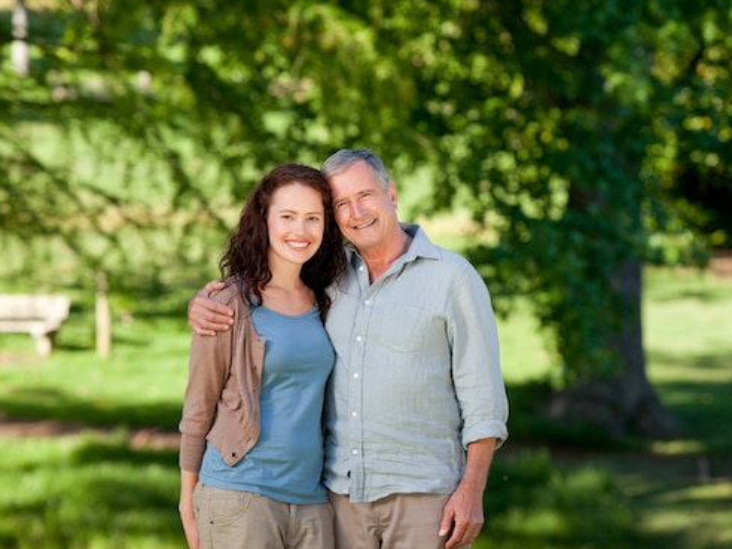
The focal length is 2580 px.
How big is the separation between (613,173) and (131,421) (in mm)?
10778

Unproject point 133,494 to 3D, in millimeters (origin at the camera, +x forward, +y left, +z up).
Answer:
(18824, 1696, -1604)

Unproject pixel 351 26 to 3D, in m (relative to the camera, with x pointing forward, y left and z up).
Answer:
(16.22, 0.09, 1.56)

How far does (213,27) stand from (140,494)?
438cm

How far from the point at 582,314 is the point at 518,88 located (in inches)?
196

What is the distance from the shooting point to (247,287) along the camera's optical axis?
20.9 feet

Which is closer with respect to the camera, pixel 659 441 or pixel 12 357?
pixel 659 441

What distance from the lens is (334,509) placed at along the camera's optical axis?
20.8 feet

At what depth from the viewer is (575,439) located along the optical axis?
88.3ft

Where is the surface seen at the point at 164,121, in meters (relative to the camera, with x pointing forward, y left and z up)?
(15.94, 1.24, 0.94)

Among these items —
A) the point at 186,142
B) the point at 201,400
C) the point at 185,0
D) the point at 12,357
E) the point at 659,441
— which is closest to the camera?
the point at 201,400

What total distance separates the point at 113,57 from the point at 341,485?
9364 millimetres

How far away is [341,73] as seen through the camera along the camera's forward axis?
16195 millimetres

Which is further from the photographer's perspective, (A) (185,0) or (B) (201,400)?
(A) (185,0)

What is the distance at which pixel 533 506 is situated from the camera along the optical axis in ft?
64.2

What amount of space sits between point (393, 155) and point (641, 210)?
4.19 metres

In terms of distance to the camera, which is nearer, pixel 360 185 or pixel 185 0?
pixel 360 185

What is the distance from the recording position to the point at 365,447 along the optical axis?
6.29 meters

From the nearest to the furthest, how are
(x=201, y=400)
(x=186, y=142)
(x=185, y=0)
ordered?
(x=201, y=400)
(x=185, y=0)
(x=186, y=142)

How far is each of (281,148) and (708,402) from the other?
16788mm

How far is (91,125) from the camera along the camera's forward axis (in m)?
16.8

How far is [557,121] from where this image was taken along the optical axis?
66.3 ft

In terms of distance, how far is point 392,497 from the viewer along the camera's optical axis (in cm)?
627
